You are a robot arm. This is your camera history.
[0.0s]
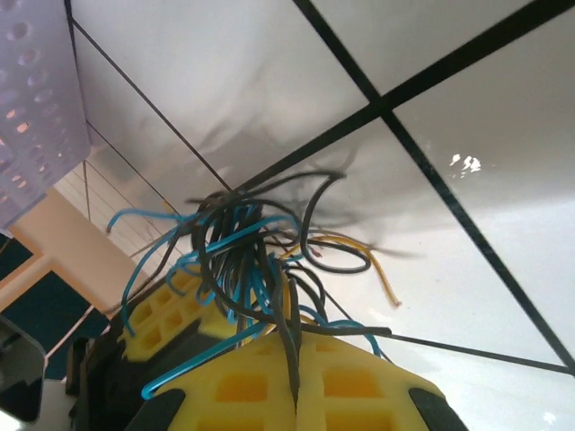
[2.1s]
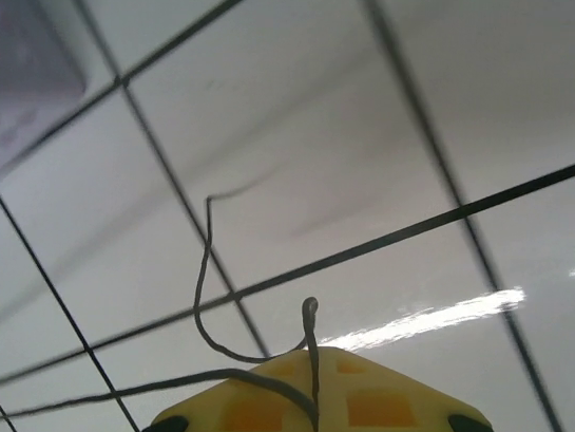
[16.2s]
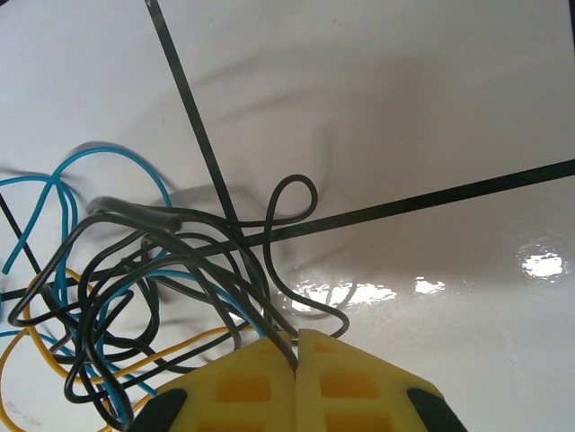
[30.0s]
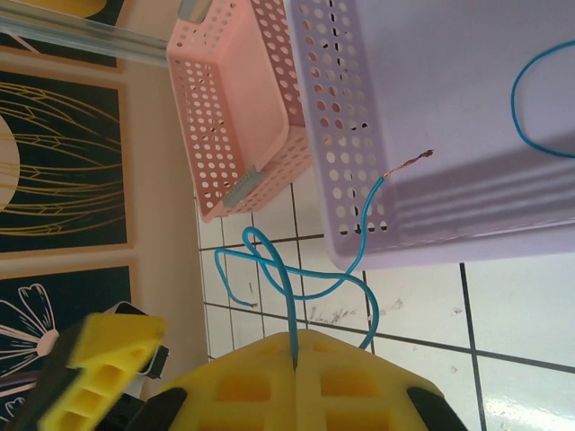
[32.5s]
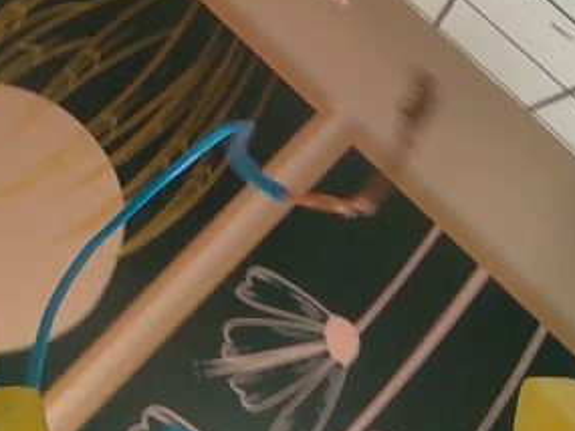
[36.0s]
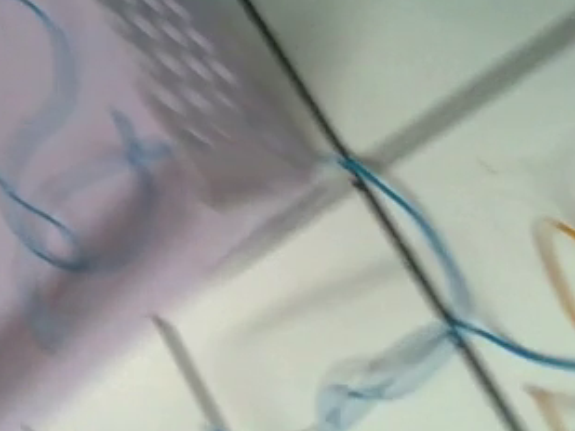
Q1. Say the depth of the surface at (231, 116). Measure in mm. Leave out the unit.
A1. 218

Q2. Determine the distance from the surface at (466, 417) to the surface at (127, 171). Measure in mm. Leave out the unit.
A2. 150

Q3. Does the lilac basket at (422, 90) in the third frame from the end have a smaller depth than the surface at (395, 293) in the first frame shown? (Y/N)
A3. N.

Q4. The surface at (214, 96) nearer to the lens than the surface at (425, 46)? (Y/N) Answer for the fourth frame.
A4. N.

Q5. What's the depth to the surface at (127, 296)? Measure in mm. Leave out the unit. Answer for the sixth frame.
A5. 292

